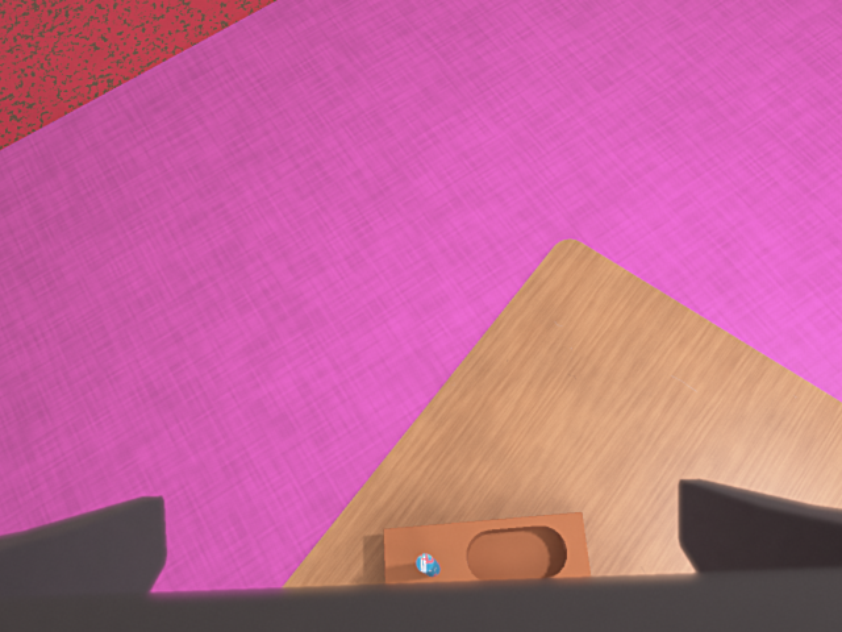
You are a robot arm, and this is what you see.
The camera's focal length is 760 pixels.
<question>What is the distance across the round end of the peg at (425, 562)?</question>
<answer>Approx. 10 millimeters.</answer>
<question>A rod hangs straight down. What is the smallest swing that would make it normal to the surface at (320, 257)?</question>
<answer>Approx. 0 degrees.</answer>
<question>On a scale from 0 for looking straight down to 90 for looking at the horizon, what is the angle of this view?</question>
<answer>Approx. 24 degrees.</answer>
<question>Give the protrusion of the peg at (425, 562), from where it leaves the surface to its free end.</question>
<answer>Approx. 42 millimeters.</answer>
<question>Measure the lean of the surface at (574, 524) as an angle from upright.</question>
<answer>Approx. 90 degrees.</answer>
